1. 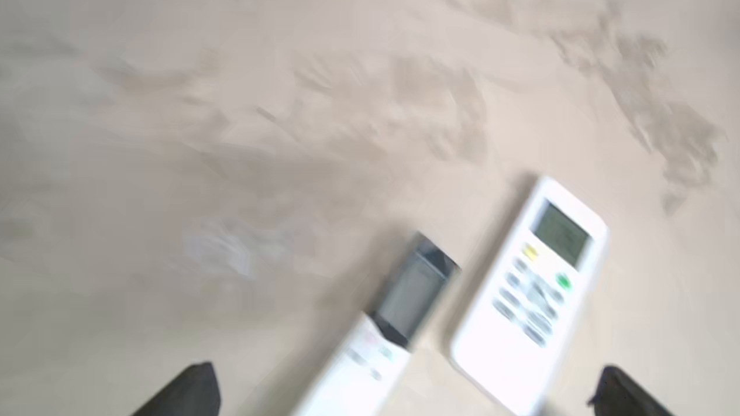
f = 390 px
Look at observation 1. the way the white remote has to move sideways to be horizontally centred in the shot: left.
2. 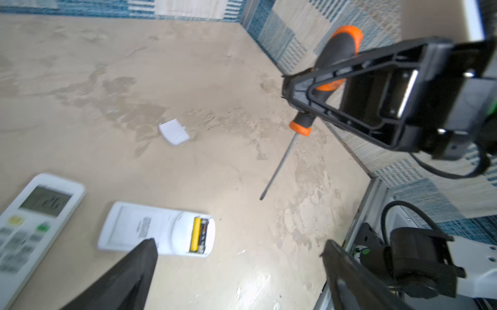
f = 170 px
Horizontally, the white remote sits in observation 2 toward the left.
